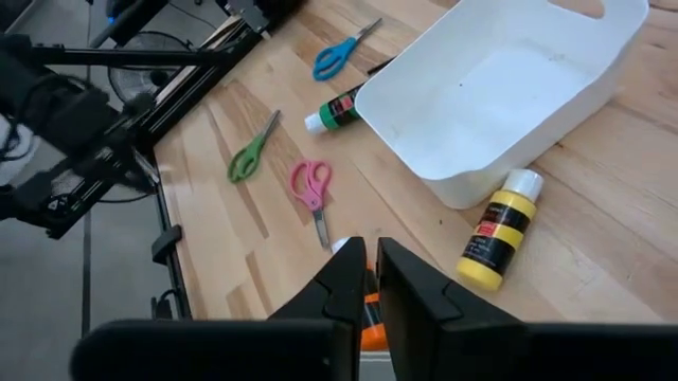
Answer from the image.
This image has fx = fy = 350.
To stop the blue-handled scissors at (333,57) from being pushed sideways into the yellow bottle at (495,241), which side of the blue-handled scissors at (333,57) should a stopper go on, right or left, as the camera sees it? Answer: right
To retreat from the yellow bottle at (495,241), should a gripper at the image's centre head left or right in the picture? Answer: left
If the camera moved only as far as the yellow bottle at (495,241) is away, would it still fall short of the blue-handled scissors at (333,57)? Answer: yes
